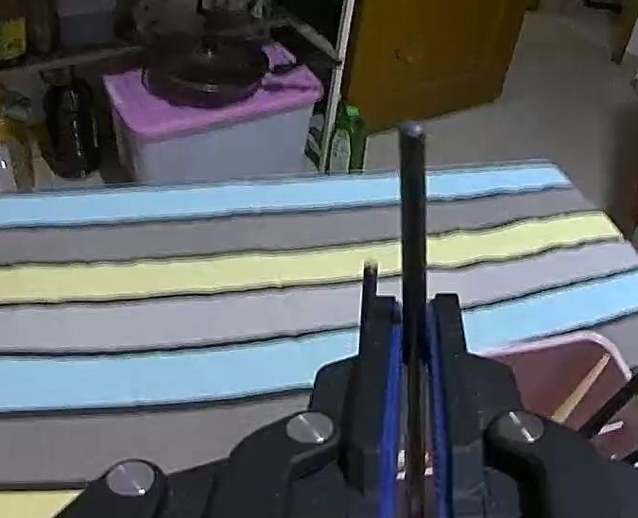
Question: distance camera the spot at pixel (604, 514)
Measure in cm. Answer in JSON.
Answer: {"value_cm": 6.2}

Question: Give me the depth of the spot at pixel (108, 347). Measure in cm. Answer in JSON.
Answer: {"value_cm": 39.9}

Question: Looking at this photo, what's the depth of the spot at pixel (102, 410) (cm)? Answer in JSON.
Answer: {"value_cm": 36.1}

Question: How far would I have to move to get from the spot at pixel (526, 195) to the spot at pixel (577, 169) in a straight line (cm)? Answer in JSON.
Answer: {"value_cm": 151.1}

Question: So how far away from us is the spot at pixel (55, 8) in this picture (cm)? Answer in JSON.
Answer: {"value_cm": 124.3}

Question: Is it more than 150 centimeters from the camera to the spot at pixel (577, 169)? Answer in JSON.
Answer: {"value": true}

